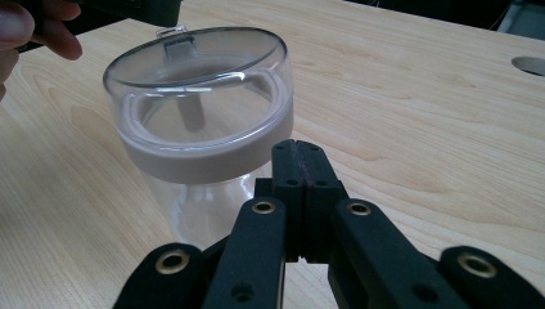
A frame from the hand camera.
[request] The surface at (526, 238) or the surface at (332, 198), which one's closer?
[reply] surface at (332, 198)
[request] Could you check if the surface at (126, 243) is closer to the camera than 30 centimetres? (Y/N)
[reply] Y.
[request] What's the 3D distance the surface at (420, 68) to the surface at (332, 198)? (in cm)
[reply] 30.6
